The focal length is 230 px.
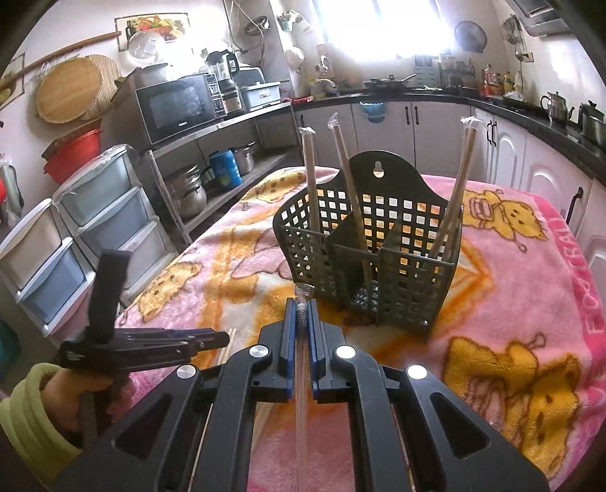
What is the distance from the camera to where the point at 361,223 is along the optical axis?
0.770 feet

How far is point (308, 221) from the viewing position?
278mm

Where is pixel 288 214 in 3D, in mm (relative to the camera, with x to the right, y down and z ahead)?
(-14, -37, 250)

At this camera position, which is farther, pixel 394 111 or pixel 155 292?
pixel 394 111

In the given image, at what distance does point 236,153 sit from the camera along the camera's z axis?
3.952 feet

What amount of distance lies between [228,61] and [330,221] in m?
1.289

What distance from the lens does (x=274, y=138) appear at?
5.599 feet

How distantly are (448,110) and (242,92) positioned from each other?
4.166ft

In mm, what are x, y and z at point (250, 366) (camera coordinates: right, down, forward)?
(-17, 39, 68)

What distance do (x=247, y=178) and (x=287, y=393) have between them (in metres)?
1.270

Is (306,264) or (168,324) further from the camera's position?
(168,324)

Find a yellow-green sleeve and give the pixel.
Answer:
(34, 409)

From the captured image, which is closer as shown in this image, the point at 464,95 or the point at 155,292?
the point at 155,292

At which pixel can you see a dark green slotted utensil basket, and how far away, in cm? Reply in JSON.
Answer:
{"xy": [383, 261], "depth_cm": 18.1}

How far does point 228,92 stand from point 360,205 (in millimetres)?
1188

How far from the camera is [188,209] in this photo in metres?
0.911

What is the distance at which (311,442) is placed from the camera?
0.151 metres

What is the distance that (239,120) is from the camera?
1060mm

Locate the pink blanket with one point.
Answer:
(530, 288)

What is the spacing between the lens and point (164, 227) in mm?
890
